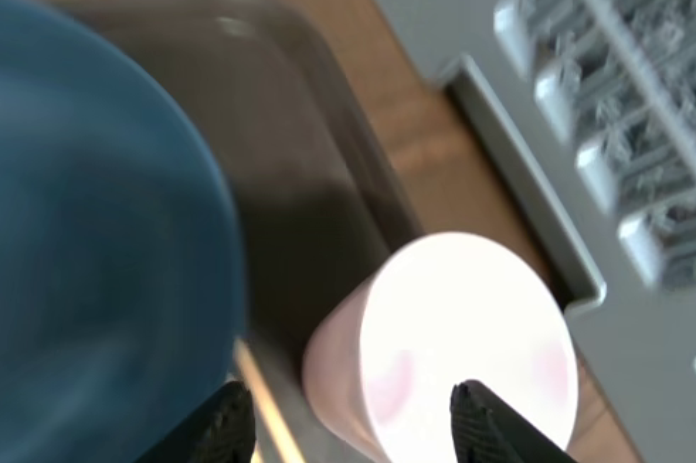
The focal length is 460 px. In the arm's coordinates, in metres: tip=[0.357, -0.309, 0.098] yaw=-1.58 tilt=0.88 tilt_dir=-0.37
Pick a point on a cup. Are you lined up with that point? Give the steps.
Cup: at (482, 307)
Where the gripper would land if lowered straight down: (244, 405)
Error right in the image: about 0.064 m
Error up in the image: about 0.033 m
Image right, in the arm's axes = (cos(yaw), sin(yaw)) = (cos(-1.58), sin(-1.58)) = (-0.009, -1.000)
Image up, in the arm's axes = (-sin(yaw), cos(yaw)) = (1.000, -0.009)
Move = error right * image right + error up * image up = 0.064 * (-0.009, -1.000) + 0.033 * (1.000, -0.009) = (0.032, -0.064) m
New position = tip + move = (0.357, -0.309) + (0.032, -0.064) = (0.389, -0.373) m
Distance to move = sqrt(0.032^2 + (-0.064)^2) = 0.072 m
Lined up (within 0.02 m)? 0.072 >= 0.02, so no
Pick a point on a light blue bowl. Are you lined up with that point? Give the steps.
Light blue bowl: at (70, 283)
Where the gripper would land if lowered straight down: (244, 405)
Error right in the image: about -0.070 m
Error up in the image: about 0.043 m
Image right, in the arm's axes = (cos(yaw), sin(yaw)) = (cos(-1.58), sin(-1.58)) = (-0.009, -1.000)
Image up, in the arm's axes = (-sin(yaw), cos(yaw)) = (1.000, -0.009)
Move = error right * image right + error up * image up = -0.070 * (-0.009, -1.000) + 0.043 * (1.000, -0.009) = (0.044, 0.070) m
New position = tip + move = (0.357, -0.309) + (0.044, 0.070) = (0.401, -0.239) m
Distance to move = sqrt(0.044^2 + 0.070^2) = 0.083 m
Lined up (within 0.02 m)? 0.083 >= 0.02, so no
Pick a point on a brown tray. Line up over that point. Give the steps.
Brown tray: at (237, 57)
Where the gripper would land if lowered straight down: (244, 405)
Error right in the image: about -0.019 m
Error up in the image: about 0.165 m
Image right, in the arm's axes = (cos(yaw), sin(yaw)) = (cos(-1.58), sin(-1.58)) = (-0.009, -1.000)
Image up, in the arm's axes = (-sin(yaw), cos(yaw)) = (1.000, -0.009)
Move = error right * image right + error up * image up = -0.019 * (-0.009, -1.000) + 0.165 * (1.000, -0.009) = (0.165, 0.018) m
New position = tip + move = (0.357, -0.309) + (0.165, 0.018) = (0.522, -0.291) m
Distance to move = sqrt(0.165^2 + 0.018^2) = 0.166 m
Already lined up (within 0.02 m)? 0.166 >= 0.02, so no
